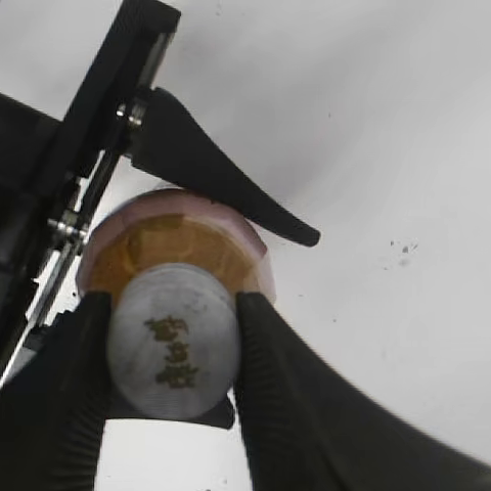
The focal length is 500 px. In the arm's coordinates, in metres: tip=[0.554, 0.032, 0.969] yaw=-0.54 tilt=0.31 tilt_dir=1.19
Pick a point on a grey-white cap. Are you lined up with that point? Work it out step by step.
Grey-white cap: pixel (175, 353)
Spot straight below the gripper: (175, 332)
Error right in the picture ~ 0.000 m
Error up in the picture ~ 0.004 m
Picture right, in the arm's axes = (cos(yaw), sin(yaw)) = (cos(-0.54), sin(-0.54)) = (0.858, -0.514)
Picture up, in the arm's axes = (-sin(yaw), cos(yaw)) = (0.514, 0.858)
Move = error right * picture right + error up * picture up = 0.000 * (0.858, -0.514) + 0.004 * (0.514, 0.858) = (0.002, 0.003) m
Goal = tip + move = (0.554, 0.032) + (0.002, 0.003) = (0.556, 0.035) m
Distance to move = sqrt(0.002**2 + 0.003**2) = 0.004 m
Lined up (within 0.02 m)? 0.004 < 0.02, so yes
